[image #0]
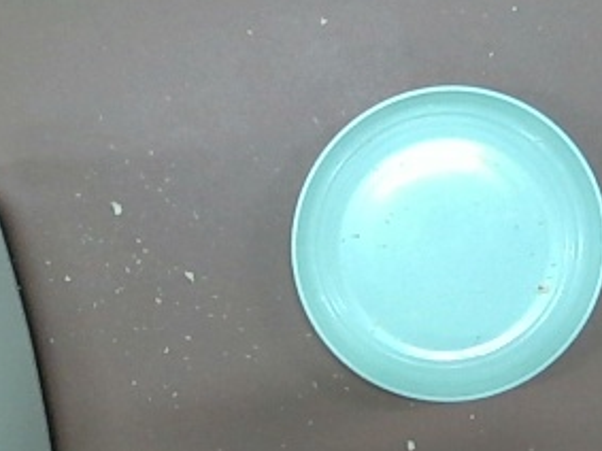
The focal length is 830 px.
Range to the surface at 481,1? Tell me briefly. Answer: The surface at 481,1 sits about 541 millimeters away.
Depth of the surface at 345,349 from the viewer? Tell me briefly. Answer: 534 millimeters.
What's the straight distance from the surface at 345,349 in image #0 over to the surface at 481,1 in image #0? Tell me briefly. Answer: Somewhere around 241 millimeters.
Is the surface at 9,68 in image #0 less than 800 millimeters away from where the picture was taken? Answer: Yes.
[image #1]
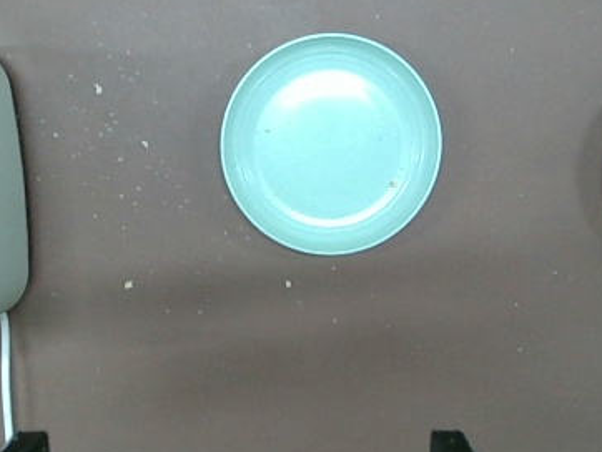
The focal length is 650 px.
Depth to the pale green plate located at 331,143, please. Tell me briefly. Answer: Looks like 599 millimeters.
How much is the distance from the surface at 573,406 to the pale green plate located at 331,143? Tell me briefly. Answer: Best guess: 360 millimeters.
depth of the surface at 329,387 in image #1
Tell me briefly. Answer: That's 643 millimeters.
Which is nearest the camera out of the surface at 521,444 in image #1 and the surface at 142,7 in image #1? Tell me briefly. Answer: Pretty sure it's the surface at 142,7 in image #1.
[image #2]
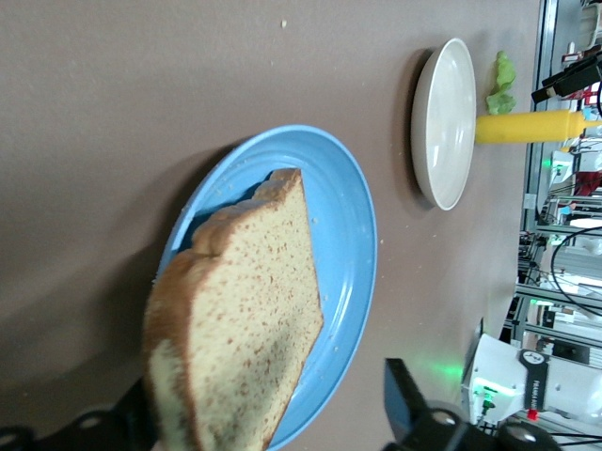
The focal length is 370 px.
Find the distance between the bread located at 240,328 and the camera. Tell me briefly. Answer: 152 millimeters, roughly.
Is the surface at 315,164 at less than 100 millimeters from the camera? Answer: No.
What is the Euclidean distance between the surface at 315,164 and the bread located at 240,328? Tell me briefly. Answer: Estimated: 134 millimeters.
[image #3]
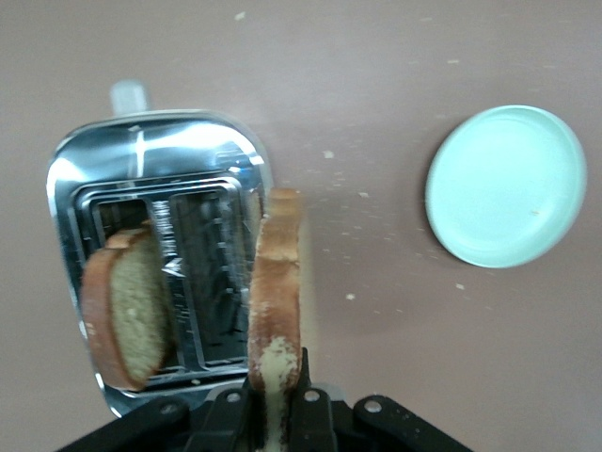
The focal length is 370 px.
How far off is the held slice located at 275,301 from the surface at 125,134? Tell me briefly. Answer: approx 178 millimeters
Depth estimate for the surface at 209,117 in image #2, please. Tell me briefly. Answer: Somewhere near 195 millimeters.
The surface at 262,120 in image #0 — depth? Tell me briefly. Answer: Close to 551 millimeters.
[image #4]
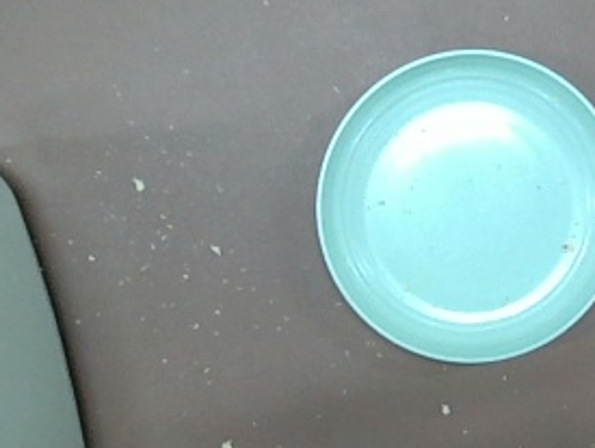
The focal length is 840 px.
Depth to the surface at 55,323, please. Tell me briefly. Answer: I'd say 575 millimeters.
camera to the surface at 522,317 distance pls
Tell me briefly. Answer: Around 543 millimeters.
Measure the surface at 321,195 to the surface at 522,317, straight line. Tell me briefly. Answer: roughly 155 millimeters
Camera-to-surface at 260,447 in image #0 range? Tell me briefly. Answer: Maybe 557 millimeters.
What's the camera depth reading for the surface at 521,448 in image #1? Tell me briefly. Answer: Close to 663 millimeters.
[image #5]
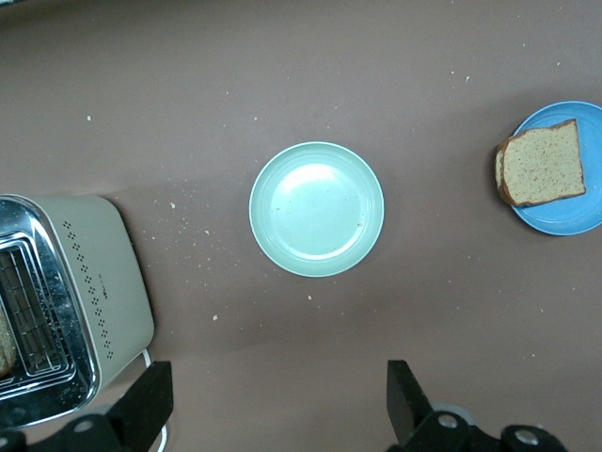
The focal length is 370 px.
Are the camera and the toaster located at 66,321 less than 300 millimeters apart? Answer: No.
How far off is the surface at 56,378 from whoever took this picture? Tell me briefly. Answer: Close to 392 millimeters.
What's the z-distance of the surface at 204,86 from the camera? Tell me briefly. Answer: About 543 millimeters.
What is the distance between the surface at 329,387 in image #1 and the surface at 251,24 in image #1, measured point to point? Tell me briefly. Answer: Straight line: 358 millimeters.
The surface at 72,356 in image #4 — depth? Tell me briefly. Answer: Depth: 588 millimeters.
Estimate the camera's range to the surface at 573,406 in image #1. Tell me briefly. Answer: About 659 millimeters.
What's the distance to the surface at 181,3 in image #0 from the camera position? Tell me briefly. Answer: I'd say 553 millimeters.
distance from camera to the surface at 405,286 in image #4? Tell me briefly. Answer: Close to 555 millimeters.
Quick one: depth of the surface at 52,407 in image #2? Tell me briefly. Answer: Close to 148 millimeters.
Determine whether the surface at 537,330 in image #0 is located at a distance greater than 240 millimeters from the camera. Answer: Yes.
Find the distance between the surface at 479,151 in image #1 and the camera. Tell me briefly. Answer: The surface at 479,151 in image #1 sits about 612 millimeters away.
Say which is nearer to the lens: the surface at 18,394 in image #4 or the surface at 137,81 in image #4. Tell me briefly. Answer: Pretty sure it's the surface at 18,394 in image #4.
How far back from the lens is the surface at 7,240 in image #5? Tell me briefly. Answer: About 375 millimeters.
